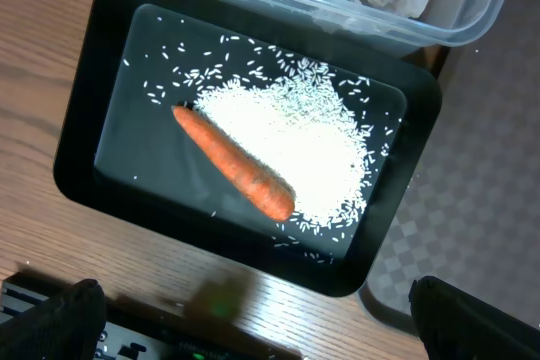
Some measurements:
Along its longest axis, how long is the small orange carrot at (232, 179) (inches)? Reply in plain English. Around 5.3 inches, longest side.
I'm about to grab the small orange carrot at (232, 179). How wide is it (inches)? Reply in plain English. The small orange carrot at (232, 179): about 1.0 inches.
How far would I have to move to get from the flat black rectangular tray at (83, 140) to the small orange carrot at (232, 179) in a straight line (inches)? Reply in plain English. 5.4 inches
please estimate depth for the flat black rectangular tray at (83, 140)
I need it in inches. Reply in plain English. Its depth is about 11.2 inches.
